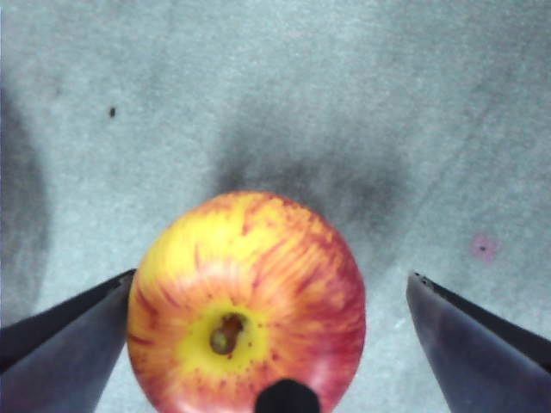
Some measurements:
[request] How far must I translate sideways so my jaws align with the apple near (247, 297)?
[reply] 0.9 centimetres to the left or so.
